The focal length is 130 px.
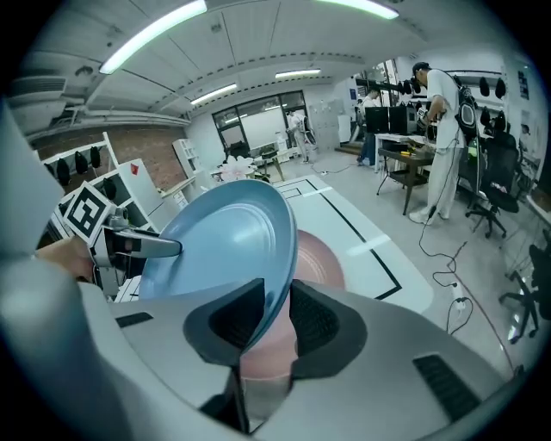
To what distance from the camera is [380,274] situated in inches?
7.29

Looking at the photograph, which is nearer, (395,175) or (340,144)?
(395,175)

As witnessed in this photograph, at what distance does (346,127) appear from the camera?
13.306ft

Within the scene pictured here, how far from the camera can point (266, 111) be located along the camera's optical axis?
4.161m

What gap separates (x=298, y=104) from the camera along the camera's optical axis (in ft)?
13.202

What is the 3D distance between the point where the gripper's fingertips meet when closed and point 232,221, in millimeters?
90

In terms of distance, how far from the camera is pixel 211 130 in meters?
4.079

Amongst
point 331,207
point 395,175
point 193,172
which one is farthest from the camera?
point 193,172

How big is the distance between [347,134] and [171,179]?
6085mm

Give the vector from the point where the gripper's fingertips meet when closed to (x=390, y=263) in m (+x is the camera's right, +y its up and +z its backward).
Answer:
(0.219, -0.034, -0.085)

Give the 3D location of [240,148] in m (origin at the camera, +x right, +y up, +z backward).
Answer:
(-1.020, 1.922, -3.391)

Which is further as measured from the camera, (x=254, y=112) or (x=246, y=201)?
(x=254, y=112)

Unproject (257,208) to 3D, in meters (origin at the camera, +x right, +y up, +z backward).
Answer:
(-0.023, 0.011, -0.160)

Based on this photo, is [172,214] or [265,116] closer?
[172,214]

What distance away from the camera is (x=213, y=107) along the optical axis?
11.951 ft

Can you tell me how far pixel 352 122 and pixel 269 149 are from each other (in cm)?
344.8

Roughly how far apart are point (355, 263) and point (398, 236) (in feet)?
4.356

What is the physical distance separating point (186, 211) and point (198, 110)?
571.5 centimetres

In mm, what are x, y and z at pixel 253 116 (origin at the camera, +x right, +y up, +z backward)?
(-880, 3788, -4225)

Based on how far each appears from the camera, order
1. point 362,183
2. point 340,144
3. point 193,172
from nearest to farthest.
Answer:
point 362,183
point 193,172
point 340,144

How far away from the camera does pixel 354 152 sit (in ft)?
11.646

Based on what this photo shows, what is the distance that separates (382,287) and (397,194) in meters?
2.131

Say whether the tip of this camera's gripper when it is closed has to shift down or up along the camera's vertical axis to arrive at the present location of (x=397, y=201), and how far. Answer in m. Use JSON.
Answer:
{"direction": "up", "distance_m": 0.251}

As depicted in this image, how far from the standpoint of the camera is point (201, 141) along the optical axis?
164.87 inches

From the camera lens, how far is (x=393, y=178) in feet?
4.274

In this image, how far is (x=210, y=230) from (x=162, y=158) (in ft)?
13.361

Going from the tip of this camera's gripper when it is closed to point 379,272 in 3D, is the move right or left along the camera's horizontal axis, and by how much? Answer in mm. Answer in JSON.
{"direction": "right", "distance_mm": 190}
